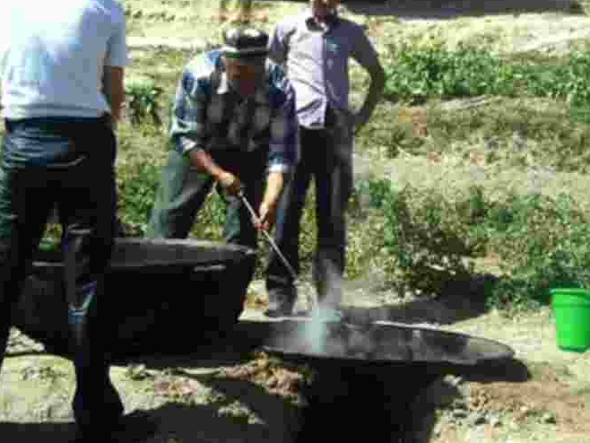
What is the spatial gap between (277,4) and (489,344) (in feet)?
41.1

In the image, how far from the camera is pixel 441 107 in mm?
14361

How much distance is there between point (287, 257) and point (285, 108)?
44.6 inches

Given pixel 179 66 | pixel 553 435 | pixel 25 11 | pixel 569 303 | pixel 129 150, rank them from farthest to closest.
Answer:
1. pixel 179 66
2. pixel 129 150
3. pixel 569 303
4. pixel 553 435
5. pixel 25 11

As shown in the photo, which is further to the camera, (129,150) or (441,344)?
(129,150)

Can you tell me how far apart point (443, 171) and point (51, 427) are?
6938 mm

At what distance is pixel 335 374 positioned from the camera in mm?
7221

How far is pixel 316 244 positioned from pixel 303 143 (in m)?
0.61

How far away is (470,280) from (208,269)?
9.30 ft

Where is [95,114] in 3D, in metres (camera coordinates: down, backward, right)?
(-0.39, -5.55, -0.73)

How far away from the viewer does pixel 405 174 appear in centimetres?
1235

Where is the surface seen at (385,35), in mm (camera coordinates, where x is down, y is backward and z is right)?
(-2279, -18653, 1104)

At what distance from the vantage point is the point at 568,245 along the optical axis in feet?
31.5

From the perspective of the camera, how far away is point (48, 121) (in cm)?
549

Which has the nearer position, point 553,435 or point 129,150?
point 553,435

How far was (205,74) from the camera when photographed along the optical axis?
7622mm

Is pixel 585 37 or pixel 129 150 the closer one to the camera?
pixel 129 150

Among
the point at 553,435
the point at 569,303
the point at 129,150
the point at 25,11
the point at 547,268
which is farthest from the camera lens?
the point at 129,150

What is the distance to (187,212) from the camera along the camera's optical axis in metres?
7.88

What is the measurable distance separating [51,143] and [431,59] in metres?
10.0

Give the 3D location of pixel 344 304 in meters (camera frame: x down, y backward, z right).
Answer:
(0.49, -9.04, 0.29)

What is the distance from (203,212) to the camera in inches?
398

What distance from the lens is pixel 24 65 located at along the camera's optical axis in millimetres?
5478
